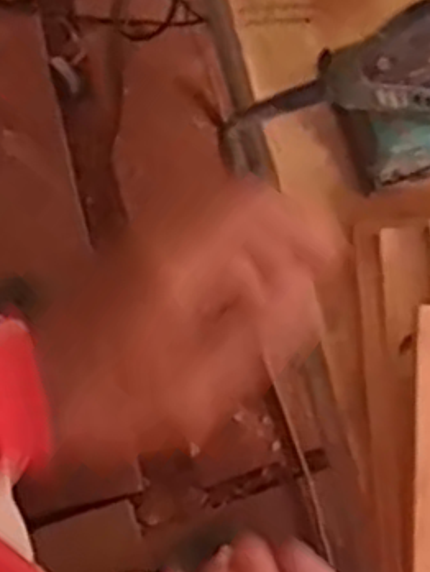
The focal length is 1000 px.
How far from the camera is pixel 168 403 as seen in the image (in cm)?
41.4

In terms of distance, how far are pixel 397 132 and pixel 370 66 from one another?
0.078m

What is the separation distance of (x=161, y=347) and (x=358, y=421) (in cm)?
30.9

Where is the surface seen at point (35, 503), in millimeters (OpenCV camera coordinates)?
(-235, 280, 1332)

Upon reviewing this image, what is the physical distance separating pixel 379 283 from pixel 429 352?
83mm

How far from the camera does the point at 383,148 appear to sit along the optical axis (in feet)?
2.197

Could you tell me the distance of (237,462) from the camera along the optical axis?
1.435 meters

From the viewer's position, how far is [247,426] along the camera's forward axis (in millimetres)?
1426

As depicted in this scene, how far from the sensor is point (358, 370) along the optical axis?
686 mm

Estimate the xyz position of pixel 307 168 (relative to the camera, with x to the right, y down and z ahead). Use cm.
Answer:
(6.5, -8.3, 70.4)

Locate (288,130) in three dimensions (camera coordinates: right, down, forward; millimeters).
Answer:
(52, -110, 704)

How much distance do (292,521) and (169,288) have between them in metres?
1.095

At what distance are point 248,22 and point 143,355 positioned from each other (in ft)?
1.303

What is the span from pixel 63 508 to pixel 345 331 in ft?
2.570

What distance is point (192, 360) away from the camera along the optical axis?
41.0 cm

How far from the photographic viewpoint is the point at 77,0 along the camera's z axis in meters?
1.559

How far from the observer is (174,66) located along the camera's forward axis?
1459mm

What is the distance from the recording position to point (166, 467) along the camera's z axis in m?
1.418
